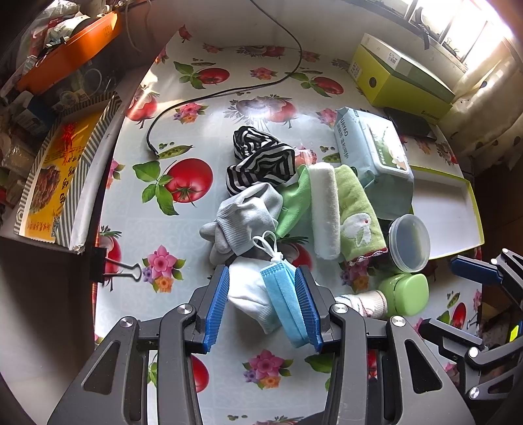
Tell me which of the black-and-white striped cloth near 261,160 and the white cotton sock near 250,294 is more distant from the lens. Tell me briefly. It would be the black-and-white striped cloth.
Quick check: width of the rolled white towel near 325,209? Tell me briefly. Approximately 29 mm.
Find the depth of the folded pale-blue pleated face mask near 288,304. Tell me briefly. Depth: 165 mm.
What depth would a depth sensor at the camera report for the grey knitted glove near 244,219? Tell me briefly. Close to 198 mm.
